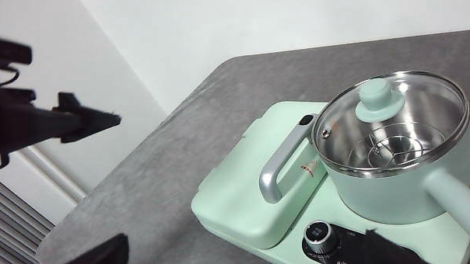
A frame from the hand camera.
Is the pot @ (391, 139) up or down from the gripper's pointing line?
Down.
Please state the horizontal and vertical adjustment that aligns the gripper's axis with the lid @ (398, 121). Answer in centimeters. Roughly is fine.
16 cm right, 2 cm down.
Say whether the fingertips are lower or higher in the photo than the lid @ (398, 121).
Lower.
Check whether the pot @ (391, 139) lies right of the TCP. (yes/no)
Yes.
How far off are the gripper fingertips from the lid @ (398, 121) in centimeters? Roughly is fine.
About 29 cm.
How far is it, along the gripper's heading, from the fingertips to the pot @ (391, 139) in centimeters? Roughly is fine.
About 24 cm.
